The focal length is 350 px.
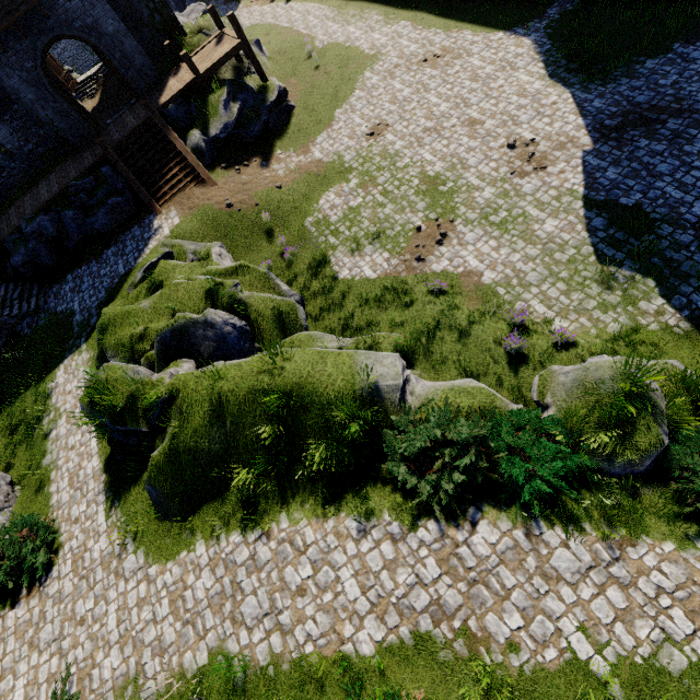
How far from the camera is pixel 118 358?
12805mm

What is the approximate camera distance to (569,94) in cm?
1416

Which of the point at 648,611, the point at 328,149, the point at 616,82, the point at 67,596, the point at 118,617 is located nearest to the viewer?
the point at 648,611

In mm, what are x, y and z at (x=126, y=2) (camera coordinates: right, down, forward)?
(-11992, -18619, 18766)

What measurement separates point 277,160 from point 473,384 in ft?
54.2

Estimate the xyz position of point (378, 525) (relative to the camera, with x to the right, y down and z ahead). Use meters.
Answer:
(0.61, 3.67, 7.32)

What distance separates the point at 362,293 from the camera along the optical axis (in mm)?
13453

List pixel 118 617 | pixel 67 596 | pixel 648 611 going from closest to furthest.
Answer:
1. pixel 648 611
2. pixel 118 617
3. pixel 67 596

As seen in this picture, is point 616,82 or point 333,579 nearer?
point 333,579

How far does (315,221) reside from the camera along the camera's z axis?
52.9 ft

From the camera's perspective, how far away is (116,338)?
1288 centimetres

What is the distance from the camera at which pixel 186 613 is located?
7777 millimetres

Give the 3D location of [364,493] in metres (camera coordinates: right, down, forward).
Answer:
(0.33, 3.22, 7.84)

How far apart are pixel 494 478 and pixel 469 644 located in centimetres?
290

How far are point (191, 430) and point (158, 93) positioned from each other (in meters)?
19.8

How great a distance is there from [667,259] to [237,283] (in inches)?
538

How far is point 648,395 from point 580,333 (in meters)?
3.36

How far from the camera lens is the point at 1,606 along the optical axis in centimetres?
962

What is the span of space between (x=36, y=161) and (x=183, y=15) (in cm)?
1346

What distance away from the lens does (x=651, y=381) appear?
7156mm

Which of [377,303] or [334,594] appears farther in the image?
[377,303]

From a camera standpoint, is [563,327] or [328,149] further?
[328,149]

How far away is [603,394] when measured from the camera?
23.7 ft
